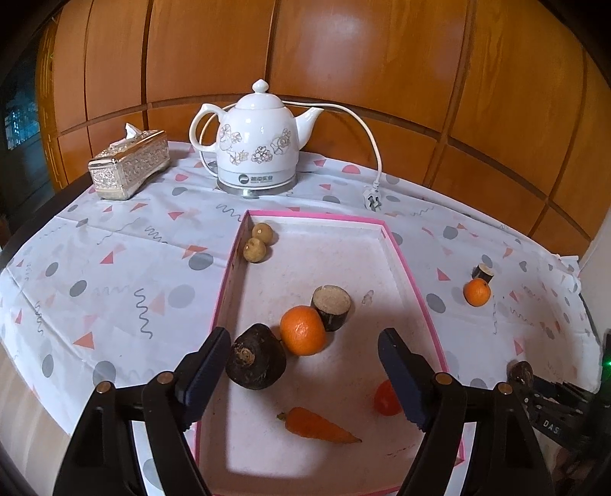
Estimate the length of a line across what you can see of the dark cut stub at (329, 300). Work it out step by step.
Actual size: about 4.0 cm
Edges: (321, 286), (344, 324)
Apparent size = sqrt((344 - 321)^2 + (324 - 286)^2) = 44 px
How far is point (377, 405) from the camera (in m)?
0.149
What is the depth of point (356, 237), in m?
0.312
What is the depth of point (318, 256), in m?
0.281
